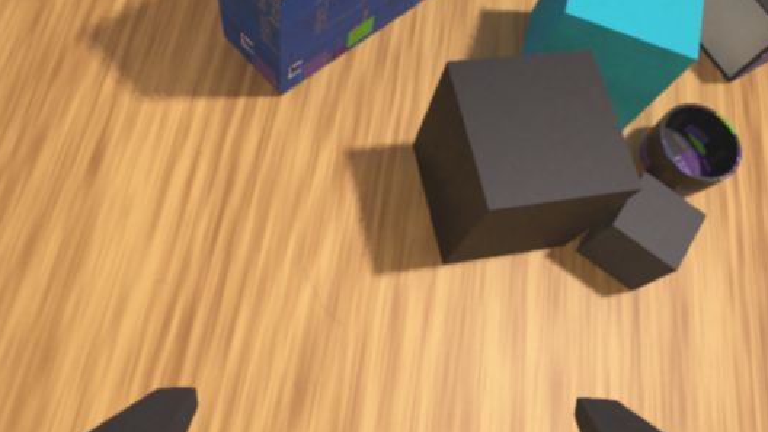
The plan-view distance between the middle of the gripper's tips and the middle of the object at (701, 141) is 199 millimeters.
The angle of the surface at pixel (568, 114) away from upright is 90°.
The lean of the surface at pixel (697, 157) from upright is 90°.
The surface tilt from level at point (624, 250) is 90°.
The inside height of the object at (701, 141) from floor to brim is 16 millimeters.
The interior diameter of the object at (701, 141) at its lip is 35 millimeters.
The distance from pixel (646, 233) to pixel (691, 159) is 76 millimeters.
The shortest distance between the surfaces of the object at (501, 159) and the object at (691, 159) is 49 millimeters.
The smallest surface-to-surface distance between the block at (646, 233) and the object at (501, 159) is 5 millimeters.
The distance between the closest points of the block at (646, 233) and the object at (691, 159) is 22 millimeters.
